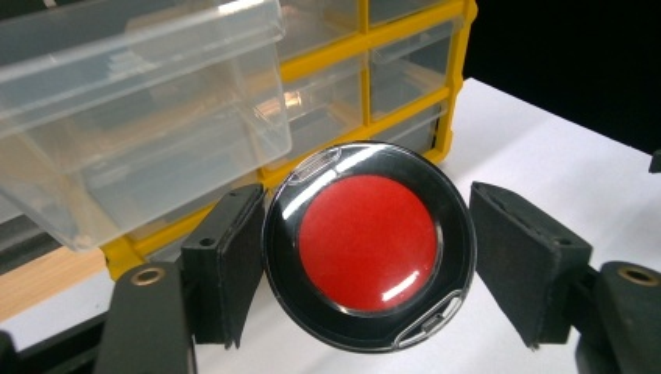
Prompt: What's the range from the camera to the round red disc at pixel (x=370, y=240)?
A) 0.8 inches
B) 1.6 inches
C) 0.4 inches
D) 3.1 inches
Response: D)

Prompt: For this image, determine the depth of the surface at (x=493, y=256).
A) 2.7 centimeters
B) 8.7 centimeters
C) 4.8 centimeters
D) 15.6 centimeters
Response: B)

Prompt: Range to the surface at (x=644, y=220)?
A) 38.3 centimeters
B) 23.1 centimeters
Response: A)

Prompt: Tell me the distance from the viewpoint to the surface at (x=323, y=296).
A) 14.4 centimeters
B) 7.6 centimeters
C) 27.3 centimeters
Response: B)

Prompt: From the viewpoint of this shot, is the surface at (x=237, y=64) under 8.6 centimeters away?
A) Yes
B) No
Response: B)

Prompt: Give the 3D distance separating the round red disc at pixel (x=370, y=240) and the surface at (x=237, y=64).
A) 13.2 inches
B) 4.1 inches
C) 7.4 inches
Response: B)

